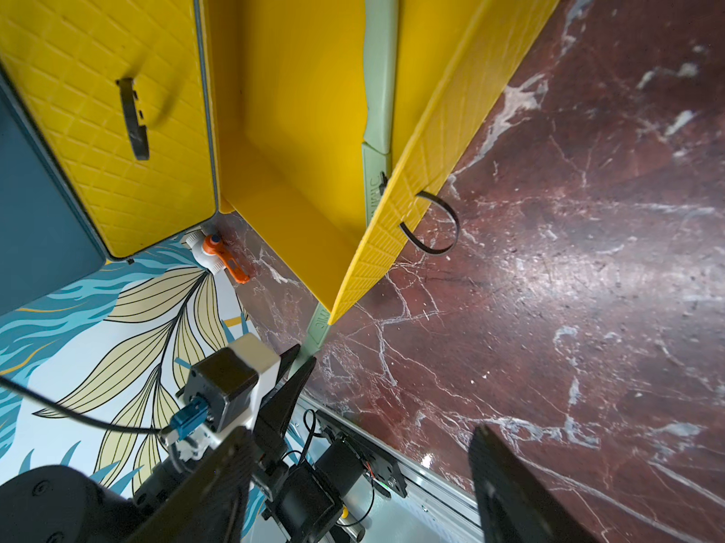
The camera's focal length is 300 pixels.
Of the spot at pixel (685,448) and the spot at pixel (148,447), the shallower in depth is the spot at pixel (685,448).
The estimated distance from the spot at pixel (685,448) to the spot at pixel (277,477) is 9.5in.
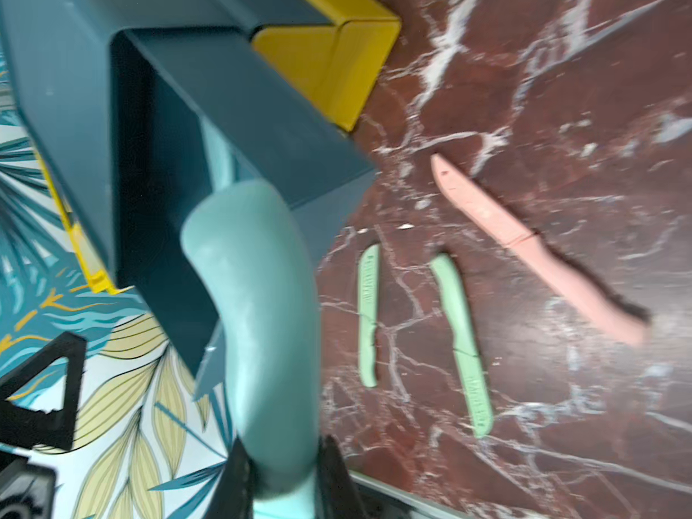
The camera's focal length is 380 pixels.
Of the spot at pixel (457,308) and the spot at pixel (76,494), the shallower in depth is the spot at pixel (457,308).
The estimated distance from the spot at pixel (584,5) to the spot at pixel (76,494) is 32.8in.
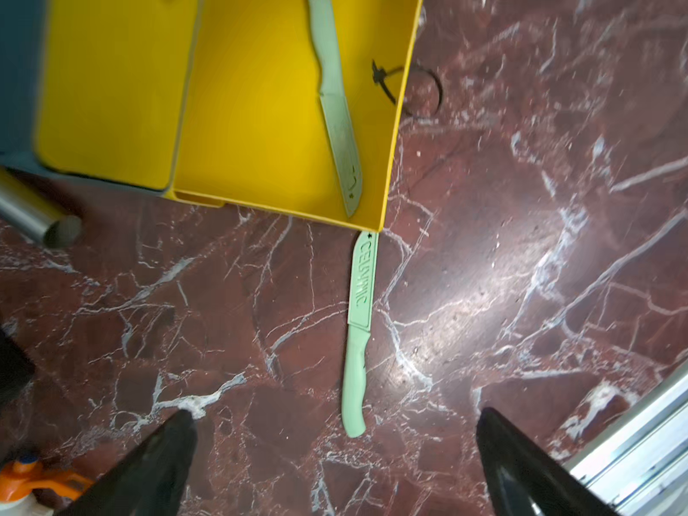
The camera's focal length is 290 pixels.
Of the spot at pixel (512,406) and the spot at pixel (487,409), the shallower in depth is the spot at pixel (487,409).
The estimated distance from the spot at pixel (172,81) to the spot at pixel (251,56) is 4.2in.
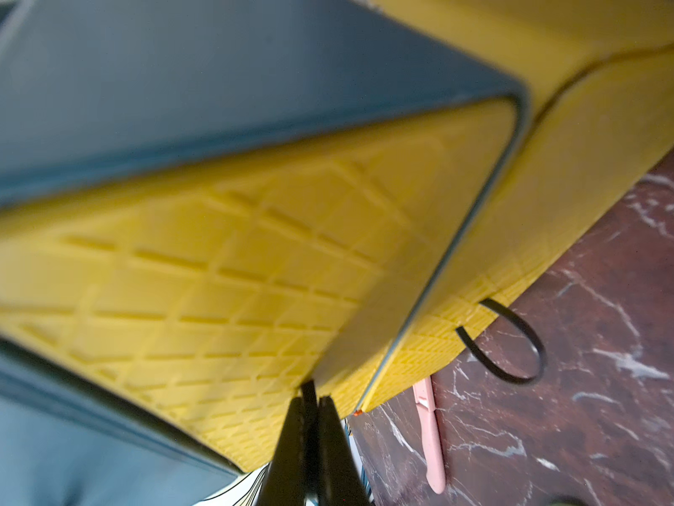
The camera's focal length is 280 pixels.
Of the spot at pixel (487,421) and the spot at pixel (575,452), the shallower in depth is the spot at pixel (575,452).
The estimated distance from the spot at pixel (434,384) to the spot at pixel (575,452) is 3.9in.
